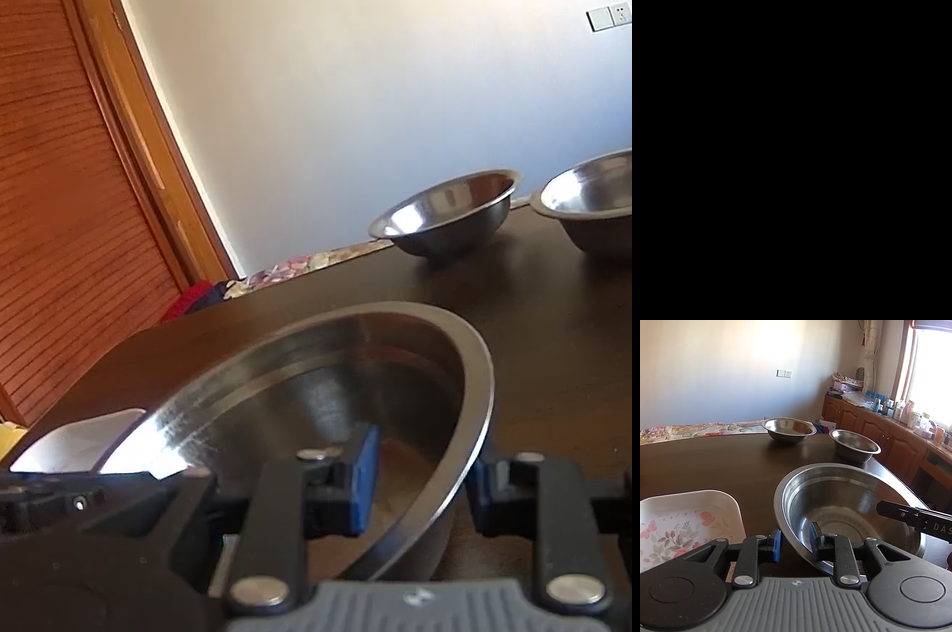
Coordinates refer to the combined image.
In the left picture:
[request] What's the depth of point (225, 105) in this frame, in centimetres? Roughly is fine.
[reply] 232 centimetres
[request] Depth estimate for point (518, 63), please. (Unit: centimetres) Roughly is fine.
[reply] 180 centimetres
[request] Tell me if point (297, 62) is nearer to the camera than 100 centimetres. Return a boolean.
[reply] False
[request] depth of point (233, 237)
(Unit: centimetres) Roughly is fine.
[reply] 263 centimetres
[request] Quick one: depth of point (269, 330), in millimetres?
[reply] 453 millimetres
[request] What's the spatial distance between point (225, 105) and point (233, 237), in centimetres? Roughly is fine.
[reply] 65 centimetres
